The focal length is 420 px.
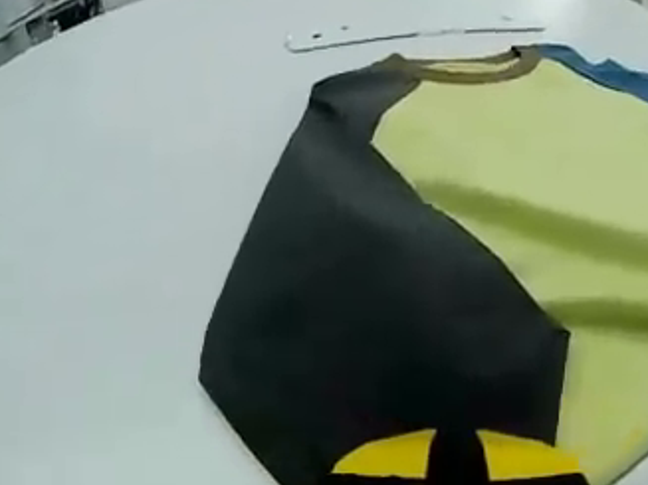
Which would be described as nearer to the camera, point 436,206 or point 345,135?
point 436,206

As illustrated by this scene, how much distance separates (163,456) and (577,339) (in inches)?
6.51

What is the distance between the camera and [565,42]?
0.36 meters

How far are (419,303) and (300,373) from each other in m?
0.05

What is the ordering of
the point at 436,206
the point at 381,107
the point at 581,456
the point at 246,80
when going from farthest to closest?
the point at 246,80
the point at 381,107
the point at 436,206
the point at 581,456

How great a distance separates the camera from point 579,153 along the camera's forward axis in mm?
212

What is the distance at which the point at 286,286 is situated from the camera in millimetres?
175

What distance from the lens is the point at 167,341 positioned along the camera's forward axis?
0.17 metres

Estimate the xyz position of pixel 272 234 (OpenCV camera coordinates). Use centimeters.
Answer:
(-2.5, -0.4, 19.7)

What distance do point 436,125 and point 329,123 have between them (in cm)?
6.7

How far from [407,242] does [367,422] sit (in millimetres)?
78

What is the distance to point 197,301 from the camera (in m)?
0.18

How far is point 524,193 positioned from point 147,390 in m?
0.19

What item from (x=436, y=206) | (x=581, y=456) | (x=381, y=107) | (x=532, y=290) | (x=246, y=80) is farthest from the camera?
(x=246, y=80)

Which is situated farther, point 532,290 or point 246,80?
point 246,80

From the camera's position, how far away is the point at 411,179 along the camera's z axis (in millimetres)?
209

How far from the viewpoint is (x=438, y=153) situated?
0.22 meters

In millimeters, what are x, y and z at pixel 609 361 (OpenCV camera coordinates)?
(104, 46, 125)

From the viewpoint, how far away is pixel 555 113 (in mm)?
246

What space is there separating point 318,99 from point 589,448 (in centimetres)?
25.6

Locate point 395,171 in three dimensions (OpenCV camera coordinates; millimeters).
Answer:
(37, -38, 215)

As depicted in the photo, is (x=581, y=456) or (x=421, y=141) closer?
(x=581, y=456)

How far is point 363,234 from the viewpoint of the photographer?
0.18 metres
